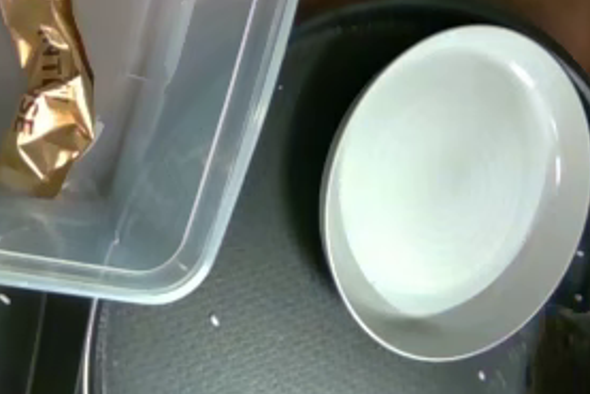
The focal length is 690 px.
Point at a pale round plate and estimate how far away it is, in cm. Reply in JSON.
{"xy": [456, 188], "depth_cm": 39.9}
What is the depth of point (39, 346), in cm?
31.4
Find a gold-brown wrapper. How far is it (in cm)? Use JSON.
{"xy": [50, 137], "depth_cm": 27.8}
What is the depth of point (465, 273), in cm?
40.9
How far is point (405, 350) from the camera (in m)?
0.377
